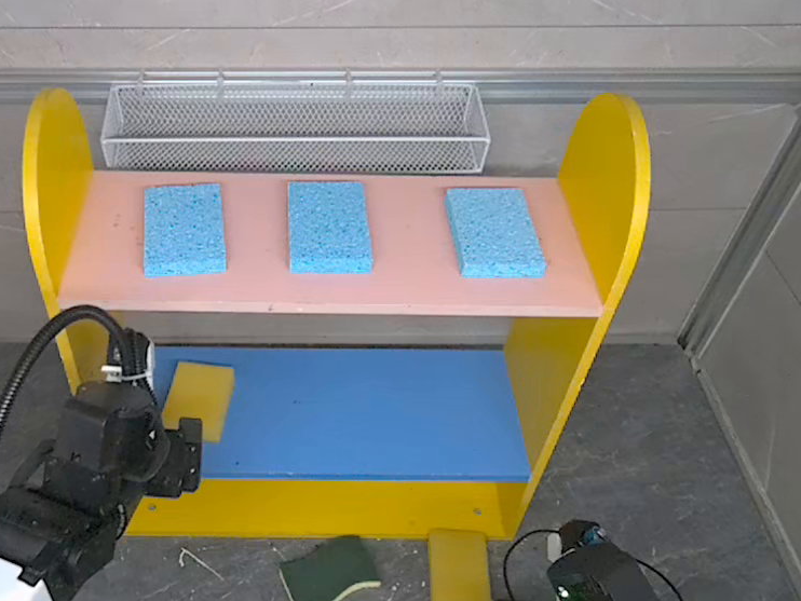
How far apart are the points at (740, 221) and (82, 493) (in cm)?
99.7
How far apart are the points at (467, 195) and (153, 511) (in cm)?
54.5
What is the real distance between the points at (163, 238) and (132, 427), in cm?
23.2
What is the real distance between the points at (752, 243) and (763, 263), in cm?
4.3
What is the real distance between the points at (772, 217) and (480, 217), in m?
0.56
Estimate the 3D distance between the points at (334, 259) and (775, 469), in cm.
78.7
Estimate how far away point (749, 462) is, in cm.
114.2
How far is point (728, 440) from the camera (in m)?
1.18
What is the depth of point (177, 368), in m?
0.96
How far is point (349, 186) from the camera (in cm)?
78.3
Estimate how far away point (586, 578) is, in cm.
60.9
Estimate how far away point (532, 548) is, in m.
1.01
